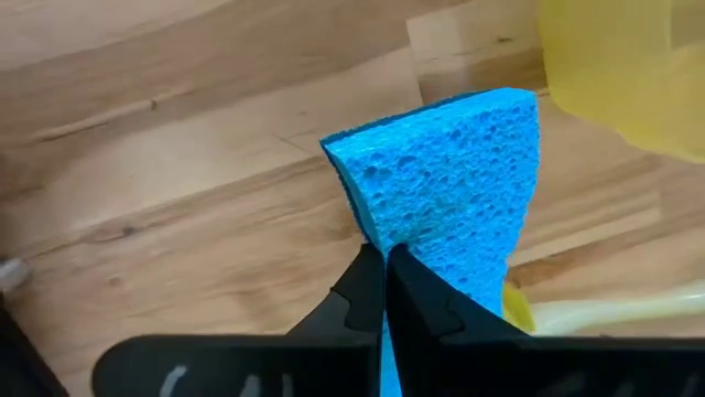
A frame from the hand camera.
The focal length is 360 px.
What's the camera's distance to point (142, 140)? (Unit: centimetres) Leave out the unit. 16
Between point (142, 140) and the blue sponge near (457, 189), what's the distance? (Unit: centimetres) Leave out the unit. 14
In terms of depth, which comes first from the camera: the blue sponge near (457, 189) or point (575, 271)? blue sponge near (457, 189)
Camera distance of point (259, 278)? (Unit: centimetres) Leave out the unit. 19
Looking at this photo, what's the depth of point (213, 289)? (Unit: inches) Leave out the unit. 7
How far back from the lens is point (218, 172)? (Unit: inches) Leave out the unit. 7
